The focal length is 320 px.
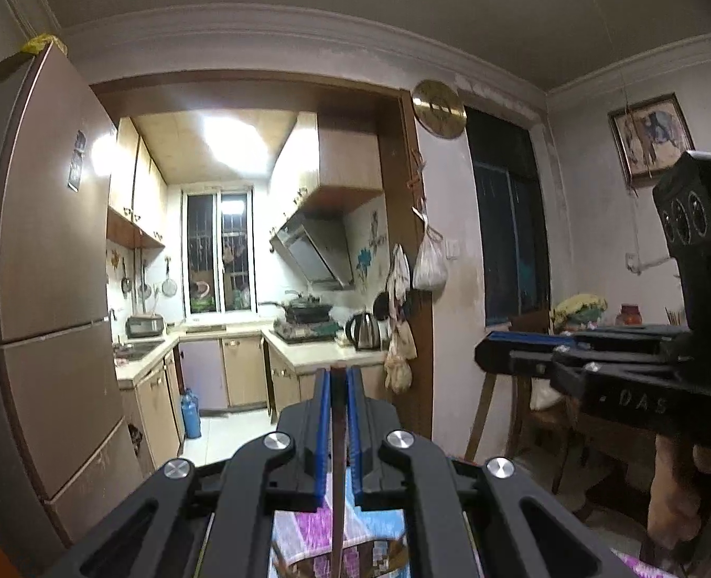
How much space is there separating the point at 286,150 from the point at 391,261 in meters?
1.328

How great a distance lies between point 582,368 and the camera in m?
0.098

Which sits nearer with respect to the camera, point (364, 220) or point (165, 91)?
point (165, 91)

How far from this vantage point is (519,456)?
168.2 cm

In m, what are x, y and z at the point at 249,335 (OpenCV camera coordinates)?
(-0.945, 0.418, 2.761)

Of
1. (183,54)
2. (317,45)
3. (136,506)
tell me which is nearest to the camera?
(136,506)

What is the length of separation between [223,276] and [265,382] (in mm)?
1229

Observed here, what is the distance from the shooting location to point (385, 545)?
300 mm

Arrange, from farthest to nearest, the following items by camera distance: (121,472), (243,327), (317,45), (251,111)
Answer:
(243,327), (251,111), (317,45), (121,472)

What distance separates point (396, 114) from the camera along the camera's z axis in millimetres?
1447

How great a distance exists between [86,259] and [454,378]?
1585mm

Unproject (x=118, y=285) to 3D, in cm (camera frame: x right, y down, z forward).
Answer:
(-204.6, -5.4, 224.7)

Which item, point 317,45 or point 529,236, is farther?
point 529,236

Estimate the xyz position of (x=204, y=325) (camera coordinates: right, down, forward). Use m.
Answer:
(-1.469, 0.353, 2.880)

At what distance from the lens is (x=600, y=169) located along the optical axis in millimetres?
1607

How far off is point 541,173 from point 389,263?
141.6cm

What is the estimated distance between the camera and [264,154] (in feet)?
8.482

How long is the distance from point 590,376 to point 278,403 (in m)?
2.485

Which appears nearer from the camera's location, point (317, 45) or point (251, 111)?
point (317, 45)

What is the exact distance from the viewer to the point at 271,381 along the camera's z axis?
2586mm

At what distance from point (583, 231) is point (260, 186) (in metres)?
3.075

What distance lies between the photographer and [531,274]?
6.271ft

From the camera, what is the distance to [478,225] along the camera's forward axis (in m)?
1.570
